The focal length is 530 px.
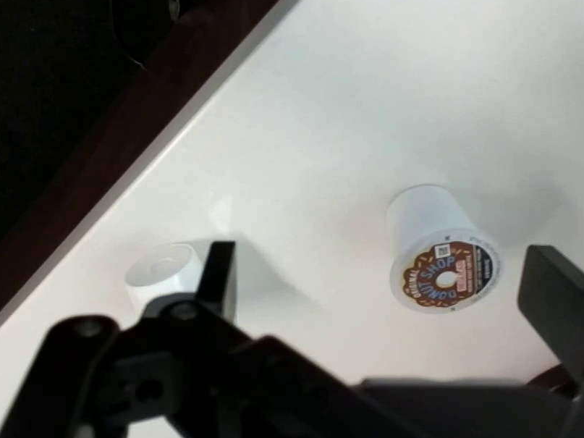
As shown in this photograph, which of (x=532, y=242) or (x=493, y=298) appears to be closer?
(x=532, y=242)

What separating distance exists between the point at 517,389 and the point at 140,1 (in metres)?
1.091

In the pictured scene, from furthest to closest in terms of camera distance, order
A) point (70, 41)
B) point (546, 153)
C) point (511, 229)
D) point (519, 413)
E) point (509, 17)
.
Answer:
point (70, 41), point (511, 229), point (546, 153), point (509, 17), point (519, 413)

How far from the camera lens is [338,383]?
0.290 ft

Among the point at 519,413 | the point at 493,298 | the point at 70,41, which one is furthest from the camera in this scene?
the point at 70,41

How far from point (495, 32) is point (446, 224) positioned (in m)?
0.082

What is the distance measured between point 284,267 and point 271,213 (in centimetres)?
3.7

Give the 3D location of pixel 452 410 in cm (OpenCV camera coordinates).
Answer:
(2.7, 3.2, 9.1)

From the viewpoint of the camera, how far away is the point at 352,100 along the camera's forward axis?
235 mm

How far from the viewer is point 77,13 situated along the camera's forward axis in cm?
103.3

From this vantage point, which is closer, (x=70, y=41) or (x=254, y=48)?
(x=254, y=48)

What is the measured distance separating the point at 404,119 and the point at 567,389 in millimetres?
213

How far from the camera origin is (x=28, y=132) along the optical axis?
1.175 metres

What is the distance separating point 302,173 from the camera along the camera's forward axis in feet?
0.841

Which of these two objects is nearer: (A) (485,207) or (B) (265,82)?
(B) (265,82)

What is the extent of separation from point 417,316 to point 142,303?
0.161m

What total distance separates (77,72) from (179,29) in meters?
0.268

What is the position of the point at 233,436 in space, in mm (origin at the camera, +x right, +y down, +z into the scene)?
(-11, 40, 99)

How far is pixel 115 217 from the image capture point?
0.882 ft

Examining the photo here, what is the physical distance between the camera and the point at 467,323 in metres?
0.324

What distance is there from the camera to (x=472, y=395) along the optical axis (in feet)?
0.311

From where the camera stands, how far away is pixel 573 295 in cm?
13.4

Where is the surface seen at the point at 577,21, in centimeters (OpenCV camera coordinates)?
(11.6, -8.1, 21.8)
